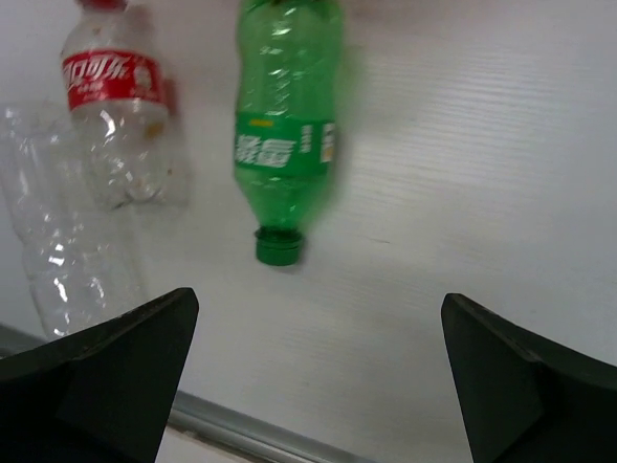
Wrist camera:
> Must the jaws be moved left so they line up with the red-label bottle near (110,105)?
Yep.
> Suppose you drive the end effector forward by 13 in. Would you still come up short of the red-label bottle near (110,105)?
Nope.
